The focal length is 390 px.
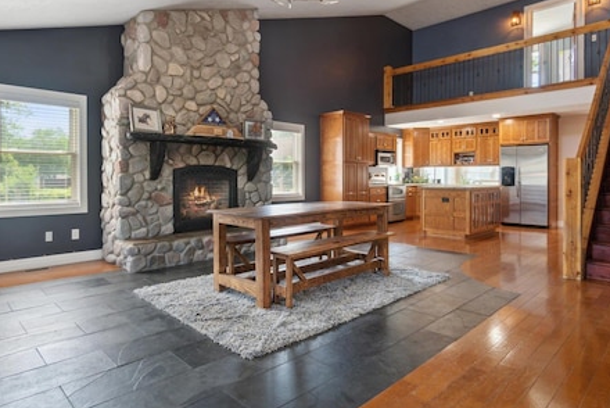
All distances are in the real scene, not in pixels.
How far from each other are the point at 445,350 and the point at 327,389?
870 millimetres

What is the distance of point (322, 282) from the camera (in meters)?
3.47

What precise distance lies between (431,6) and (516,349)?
8.15m

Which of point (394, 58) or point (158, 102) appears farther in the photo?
point (394, 58)

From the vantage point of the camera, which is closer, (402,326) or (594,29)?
(402,326)

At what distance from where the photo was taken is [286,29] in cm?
675

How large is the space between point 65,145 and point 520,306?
5.01 m

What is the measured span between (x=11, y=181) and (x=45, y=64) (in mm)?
1373

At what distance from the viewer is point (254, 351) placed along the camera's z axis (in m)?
2.37

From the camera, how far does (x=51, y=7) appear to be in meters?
3.75

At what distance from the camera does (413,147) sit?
9351 mm

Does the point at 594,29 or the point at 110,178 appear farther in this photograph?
the point at 594,29

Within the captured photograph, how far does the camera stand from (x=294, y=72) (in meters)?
6.94

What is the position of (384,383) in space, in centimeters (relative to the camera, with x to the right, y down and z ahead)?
(40, 91, 208)

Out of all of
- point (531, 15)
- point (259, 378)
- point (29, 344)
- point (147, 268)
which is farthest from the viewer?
point (531, 15)

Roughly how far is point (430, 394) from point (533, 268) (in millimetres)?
3233

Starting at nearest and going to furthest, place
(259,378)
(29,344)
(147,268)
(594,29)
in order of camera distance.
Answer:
(259,378)
(29,344)
(147,268)
(594,29)

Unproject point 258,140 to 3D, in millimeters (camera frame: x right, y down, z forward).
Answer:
(-656, -886, 5419)

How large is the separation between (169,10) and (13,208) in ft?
9.78

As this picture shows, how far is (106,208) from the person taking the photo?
4.81m

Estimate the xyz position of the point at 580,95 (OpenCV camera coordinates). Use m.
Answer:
(4.42, -1.77, 6.51)

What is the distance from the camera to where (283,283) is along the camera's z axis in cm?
368

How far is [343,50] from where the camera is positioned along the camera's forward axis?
7.77 metres
